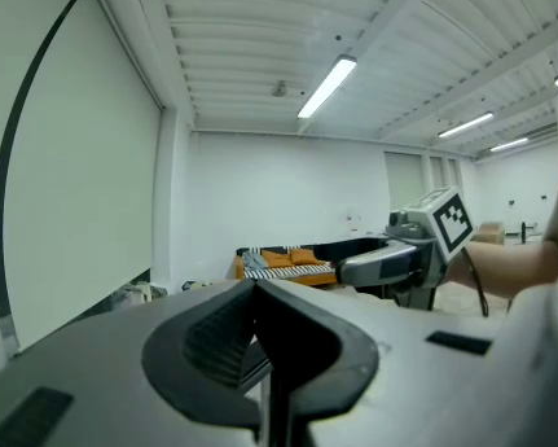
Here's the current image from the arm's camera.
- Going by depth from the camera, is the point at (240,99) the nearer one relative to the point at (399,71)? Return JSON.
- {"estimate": false}
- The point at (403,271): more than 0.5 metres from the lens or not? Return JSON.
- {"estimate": false}
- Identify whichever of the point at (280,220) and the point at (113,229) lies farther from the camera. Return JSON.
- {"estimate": "point at (280,220)"}
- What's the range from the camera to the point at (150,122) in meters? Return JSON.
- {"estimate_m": 1.73}
